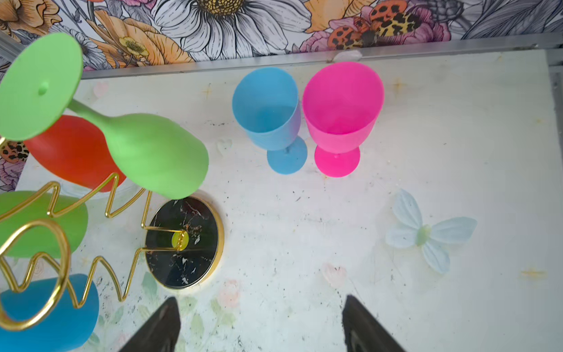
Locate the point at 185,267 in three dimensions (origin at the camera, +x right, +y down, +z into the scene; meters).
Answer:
(-0.169, 0.149, 0.381)

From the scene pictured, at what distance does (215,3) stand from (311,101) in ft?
0.960

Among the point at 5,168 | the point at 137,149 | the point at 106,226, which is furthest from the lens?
the point at 5,168

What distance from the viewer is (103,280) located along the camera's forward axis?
42.4 cm

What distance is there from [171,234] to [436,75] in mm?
532

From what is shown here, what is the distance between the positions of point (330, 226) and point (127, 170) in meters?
0.295

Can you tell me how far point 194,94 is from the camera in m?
0.503

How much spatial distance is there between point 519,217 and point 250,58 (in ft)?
1.736

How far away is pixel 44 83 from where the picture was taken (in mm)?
139

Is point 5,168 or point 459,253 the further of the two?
point 5,168

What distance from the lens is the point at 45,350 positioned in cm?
21.1

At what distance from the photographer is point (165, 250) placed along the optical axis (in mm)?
394

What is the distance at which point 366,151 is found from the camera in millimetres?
400

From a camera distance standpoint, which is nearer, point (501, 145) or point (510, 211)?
point (510, 211)

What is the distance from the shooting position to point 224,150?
450mm

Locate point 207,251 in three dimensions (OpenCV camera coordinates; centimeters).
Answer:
(-13.0, 12.2, 38.1)

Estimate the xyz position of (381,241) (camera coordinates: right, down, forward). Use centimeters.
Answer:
(14.8, 9.4, 35.9)

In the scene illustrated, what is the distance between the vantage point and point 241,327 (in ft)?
1.180

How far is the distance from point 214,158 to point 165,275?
219 mm

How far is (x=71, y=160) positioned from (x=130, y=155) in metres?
0.110

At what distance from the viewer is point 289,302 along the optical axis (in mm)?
358

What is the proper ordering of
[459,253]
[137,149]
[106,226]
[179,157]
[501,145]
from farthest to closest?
[106,226]
[501,145]
[459,253]
[179,157]
[137,149]

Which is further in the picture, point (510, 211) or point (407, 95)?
point (407, 95)
